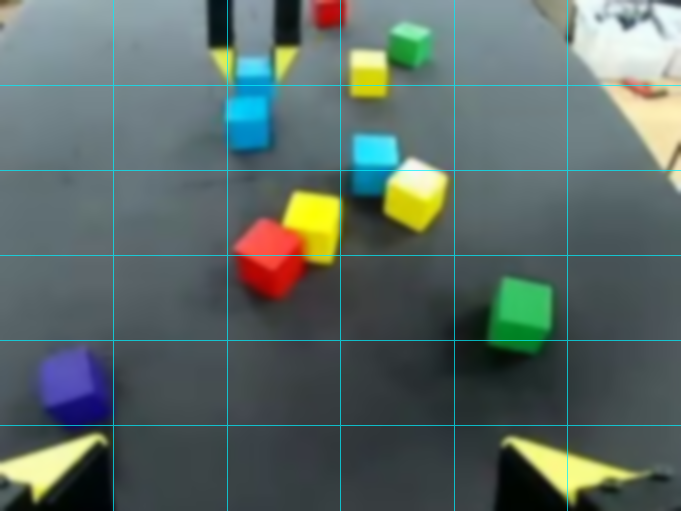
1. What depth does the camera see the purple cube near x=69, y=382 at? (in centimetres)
24.6 centimetres
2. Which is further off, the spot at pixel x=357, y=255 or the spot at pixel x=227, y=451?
the spot at pixel x=357, y=255
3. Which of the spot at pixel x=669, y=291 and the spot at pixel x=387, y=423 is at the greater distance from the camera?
the spot at pixel x=669, y=291
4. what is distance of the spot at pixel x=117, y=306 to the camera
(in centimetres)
31.1 centimetres
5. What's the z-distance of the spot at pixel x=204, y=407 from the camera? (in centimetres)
27.3 centimetres
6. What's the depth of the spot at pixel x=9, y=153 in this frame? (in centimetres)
40.5 centimetres
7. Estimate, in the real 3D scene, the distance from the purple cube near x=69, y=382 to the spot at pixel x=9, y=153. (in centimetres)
27.1 centimetres
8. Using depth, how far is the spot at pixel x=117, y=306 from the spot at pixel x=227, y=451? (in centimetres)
11.8 centimetres
